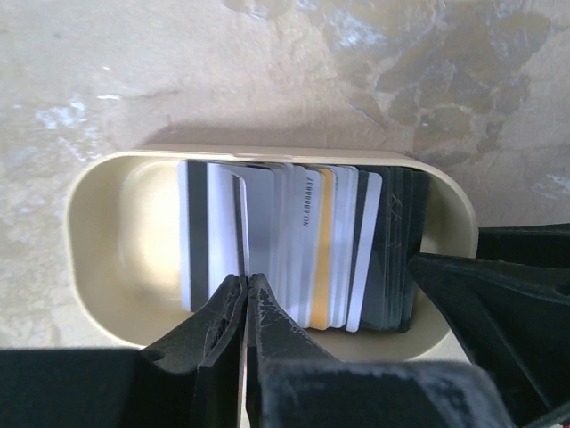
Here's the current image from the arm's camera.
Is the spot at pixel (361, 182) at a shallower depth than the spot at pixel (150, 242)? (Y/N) Y
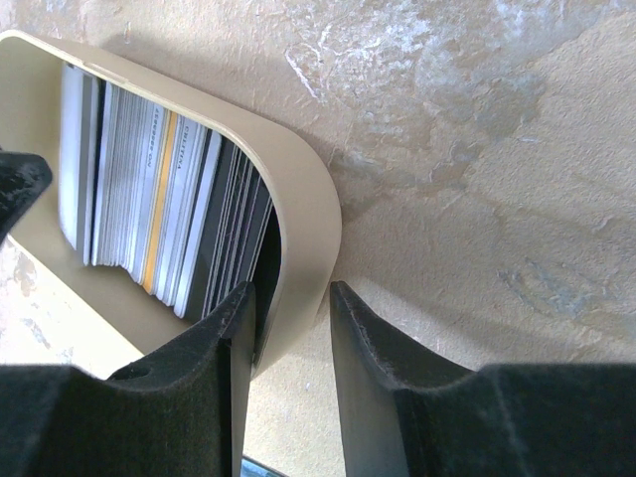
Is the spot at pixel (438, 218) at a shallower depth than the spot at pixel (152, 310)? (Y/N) Y
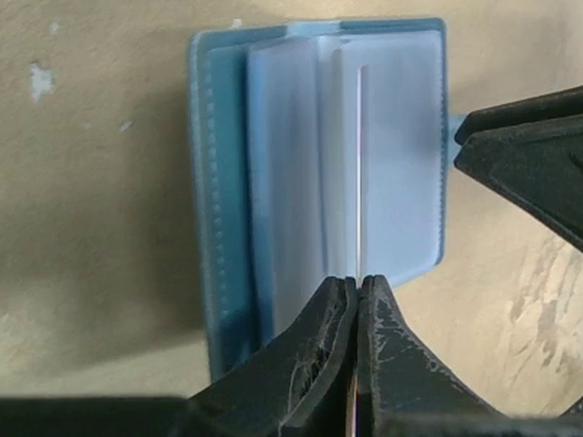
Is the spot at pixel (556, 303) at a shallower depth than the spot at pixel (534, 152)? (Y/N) N
